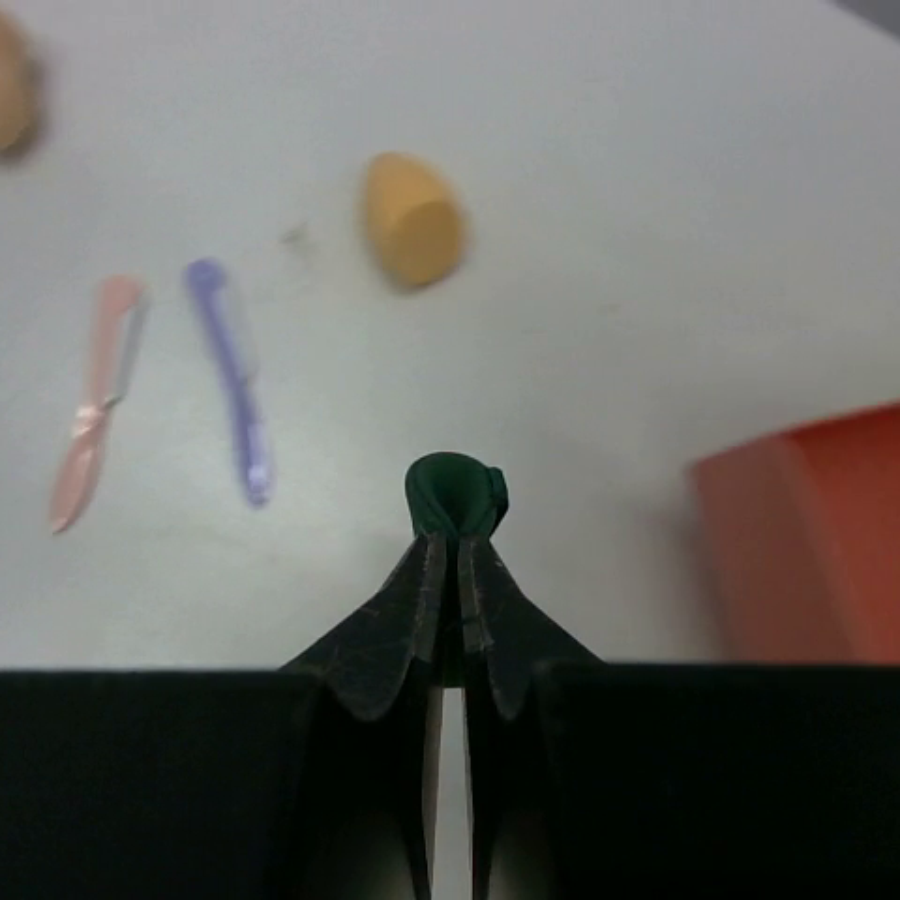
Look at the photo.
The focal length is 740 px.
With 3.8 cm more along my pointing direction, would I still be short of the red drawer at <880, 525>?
Yes
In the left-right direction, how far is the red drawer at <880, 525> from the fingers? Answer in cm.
Right by 14.7 cm
